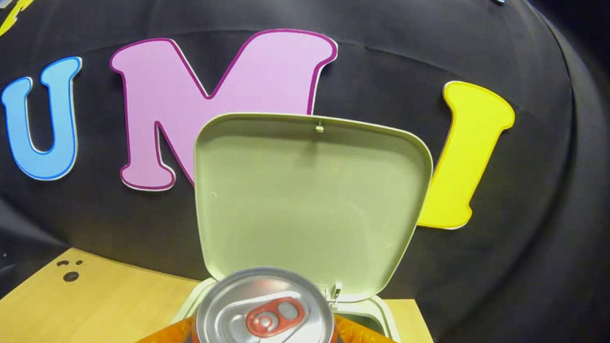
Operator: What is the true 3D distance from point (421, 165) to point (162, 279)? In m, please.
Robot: Roughly 0.672 metres.
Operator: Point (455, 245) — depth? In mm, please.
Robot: Roughly 437 millimetres.
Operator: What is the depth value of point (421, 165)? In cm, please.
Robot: Roughly 18.2 centimetres.
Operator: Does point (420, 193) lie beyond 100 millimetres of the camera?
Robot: Yes.
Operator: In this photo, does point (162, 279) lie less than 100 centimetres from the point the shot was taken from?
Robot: Yes.
